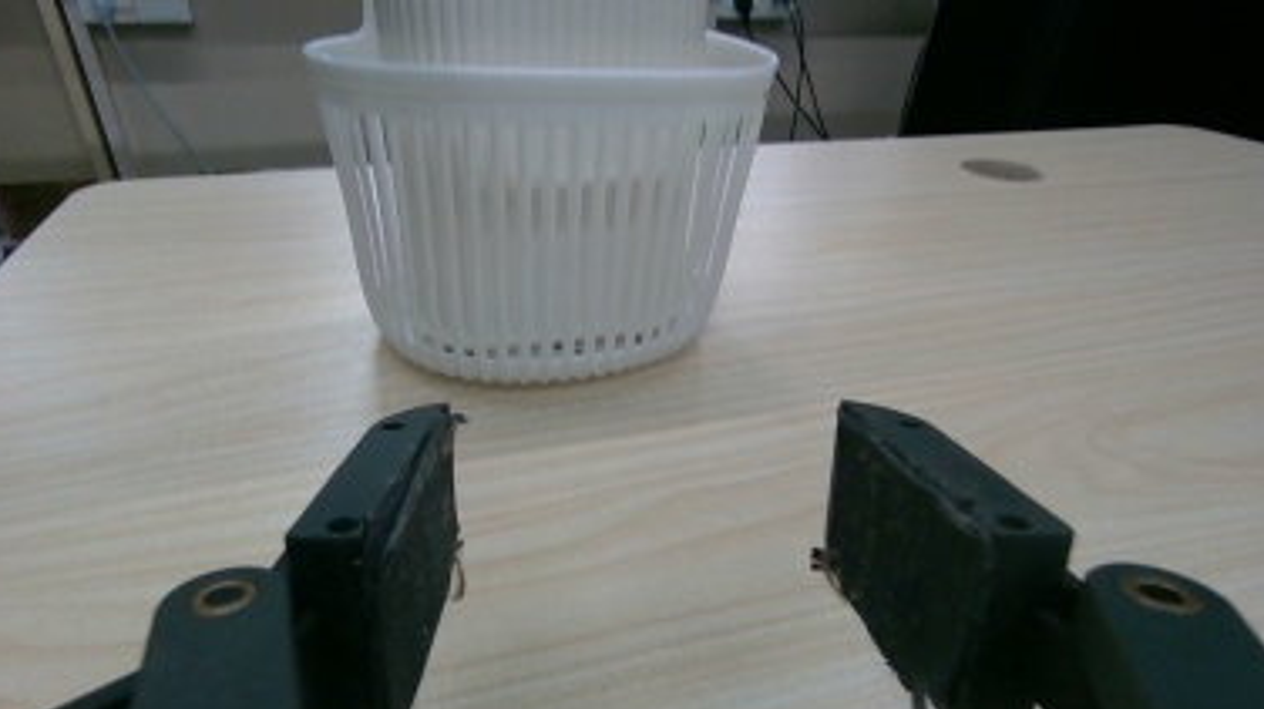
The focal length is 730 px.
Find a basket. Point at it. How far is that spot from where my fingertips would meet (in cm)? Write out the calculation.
Where the fingertips would meet: pixel (650, 452), depth ≈ 11.4 cm
Basket: pixel (539, 216), depth ≈ 20.2 cm
Forward = object depth - fingertip depth = 20.2 - 11.4 = 8.8 cm
Right of the fingertips ≈ -2.3 cm
Down from the fingertips ≈ -5.9 cm
Distance = √(forward² + right² + down²) = √(8.8² + (-2.3)² + (-5.9)²) = 10.8 cm
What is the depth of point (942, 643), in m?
0.076
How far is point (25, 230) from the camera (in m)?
1.795
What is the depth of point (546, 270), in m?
0.213
